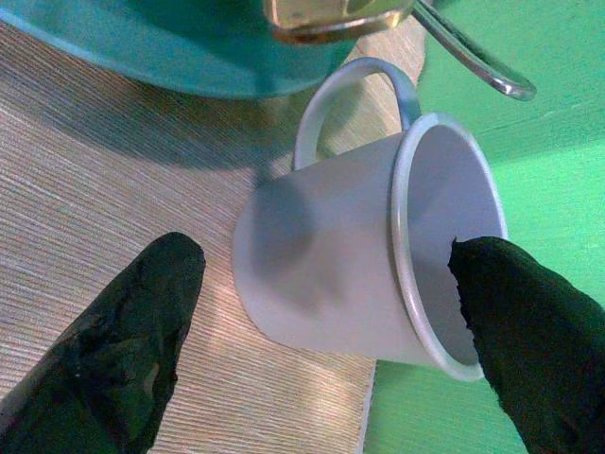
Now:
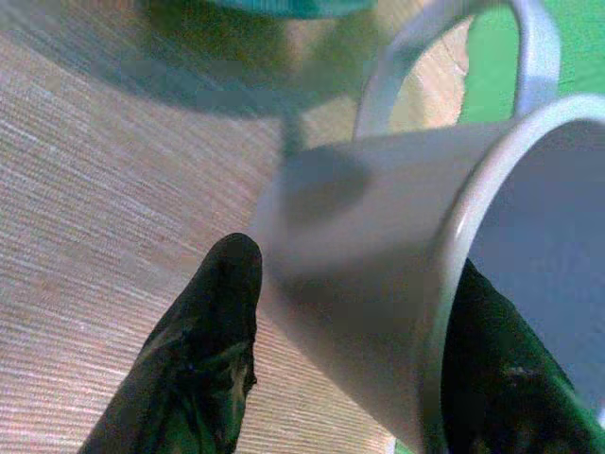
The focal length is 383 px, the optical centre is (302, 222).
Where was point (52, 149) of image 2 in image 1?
[71, 205]
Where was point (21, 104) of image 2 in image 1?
[48, 171]
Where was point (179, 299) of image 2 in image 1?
on the gripper
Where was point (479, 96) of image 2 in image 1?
hidden
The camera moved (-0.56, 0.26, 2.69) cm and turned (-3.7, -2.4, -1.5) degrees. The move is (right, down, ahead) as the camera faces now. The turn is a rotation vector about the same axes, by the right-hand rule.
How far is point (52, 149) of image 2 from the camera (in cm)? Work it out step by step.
Match in image 1: (71, 205)
Lens distortion: small
With the camera's turn undone = (71, 205) rotated by (3.7, 2.4, 1.5) degrees = (92, 175)
Shift in x = 92 - 52 = 40 px
Pixels from centre = 92 - 302 = -210 px
Depth = (focal length · move right - pixels from centre · move ahead) / shift = (383 · (-0.56) - (-210) · 2.69) / 40 = (-214.48 - (-564.9)) / 40 = 350.42 / 40 = 8.8 cm
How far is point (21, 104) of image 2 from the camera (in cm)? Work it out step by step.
Match in image 1: (48, 171)
Lens distortion: small
With the camera's turn undone = (48, 171) rotated by (3.7, 2.4, 1.5) degrees = (70, 141)
Shift in x = 70 - 21 = 49 px
Pixels from centre = 70 - 302 = -232 px
Depth = (focal length · move right - pixels from centre · move ahead) / shift = (383 · (-0.56) - (-232) · 2.69) / 49 = (-214.48 - (-624.08)) / 49 = 409.6 / 49 = 8.4 cm
